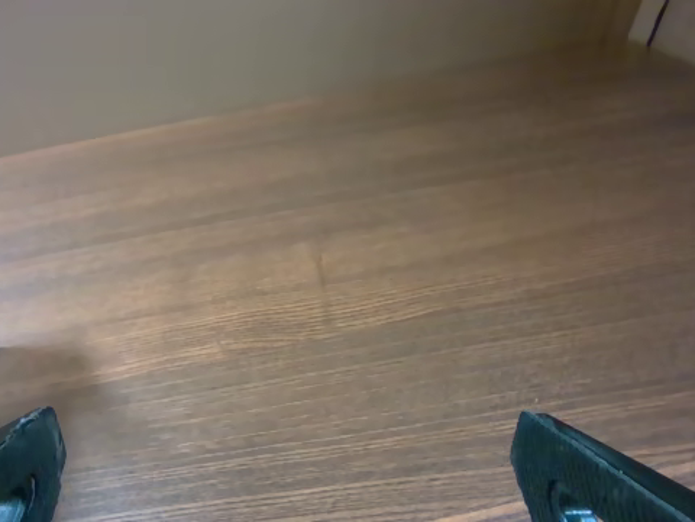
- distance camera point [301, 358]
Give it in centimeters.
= 29.3
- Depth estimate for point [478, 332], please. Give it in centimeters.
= 30.2
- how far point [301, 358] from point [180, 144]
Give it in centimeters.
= 34.3
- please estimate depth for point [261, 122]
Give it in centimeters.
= 54.8
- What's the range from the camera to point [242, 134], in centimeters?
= 53.0
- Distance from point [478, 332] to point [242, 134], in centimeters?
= 35.8
